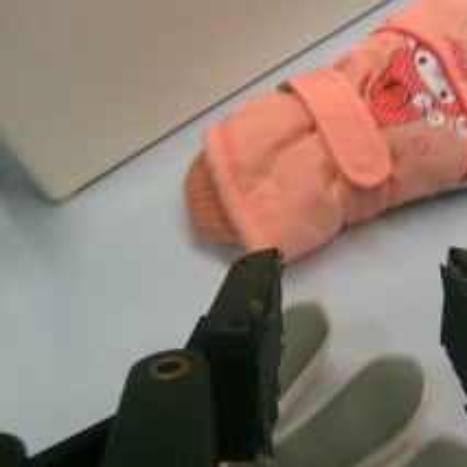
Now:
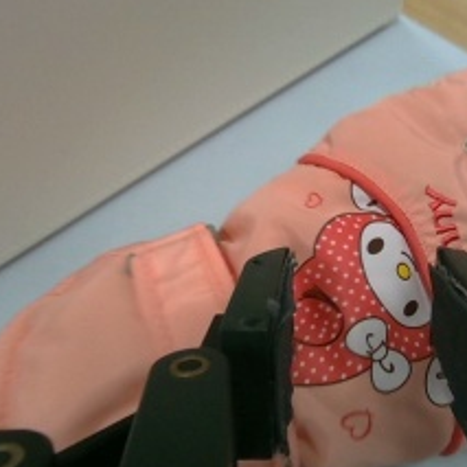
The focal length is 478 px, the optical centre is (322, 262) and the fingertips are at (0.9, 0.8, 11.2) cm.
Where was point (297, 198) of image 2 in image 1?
[375, 44]
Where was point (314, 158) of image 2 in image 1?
[382, 29]
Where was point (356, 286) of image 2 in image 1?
[414, 79]
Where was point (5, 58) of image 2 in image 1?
out of view
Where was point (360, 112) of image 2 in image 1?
[405, 7]
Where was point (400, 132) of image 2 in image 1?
[429, 13]
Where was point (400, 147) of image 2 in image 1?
[430, 19]
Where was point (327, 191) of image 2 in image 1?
[392, 39]
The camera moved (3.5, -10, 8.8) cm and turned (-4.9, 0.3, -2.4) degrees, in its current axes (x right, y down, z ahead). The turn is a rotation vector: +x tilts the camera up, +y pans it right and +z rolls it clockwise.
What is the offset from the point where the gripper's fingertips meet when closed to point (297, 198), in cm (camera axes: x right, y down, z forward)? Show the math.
In image 1: (375, 44)
Lens distortion: small
Without the rotation = (375, 44) rotated by (4.9, -0.3, 2.4) degrees = (385, -5)
Disparity in y = -5 - 198 = -203 px
Pixels from centre = -5 - 262 = -267 px
Depth = (focal length × move down - pixels from centre × move ahead) / disparity = (478 × (-10) - (-267) × 8.8) / (-203) = (-4780 - (-2349.6)) / (-203) = -2430.4 / (-203) = 12.0 cm
Right of the camera = (x - centre x) × depth / focal length = (297 - 322) × 12.0 / 478 = -0.6 cm
Down from the camera = (y - centre y) × depth / focal length = (198 - 262) × 12.0 / 478 = -1.6 cm
Offset = (right, down, depth) - fingertips = (-0.6, -1.6, 12.0) - (0.9, 0.8, 11.2) = (-1.5, -2.4, 0.8) cm
Between the fingers? no
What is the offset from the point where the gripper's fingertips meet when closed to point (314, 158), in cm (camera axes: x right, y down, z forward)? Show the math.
In image 1: (382, 29)
Lens distortion: small
Without the rotation = (382, 29) rotated by (4.9, -0.3, 2.4) degrees = (393, -21)
Disparity in y = -21 - 158 = -179 px
Pixels from centre = -21 - 262 = -283 px
Depth = (focal length × move down - pixels from centre × move ahead) / disparity = (478 × (-10) - (-283) × 8.8) / (-179) = (-4780 - (-2490.4)) / (-179) = -2289.6 / (-179) = 12.8 cm
Right of the camera = (x - centre x) × depth / focal length = (314 - 322) × 12.8 / 478 = -0.2 cm
Down from the camera = (y - centre y) × depth / focal length = (158 - 262) × 12.8 / 478 = -2.8 cm
Offset = (right, down, depth) - fingertips = (-0.2, -2.8, 12.8) - (0.9, 0.8, 11.2) = (-1.1, -3.6, 1.6) cm
Between the fingers? no
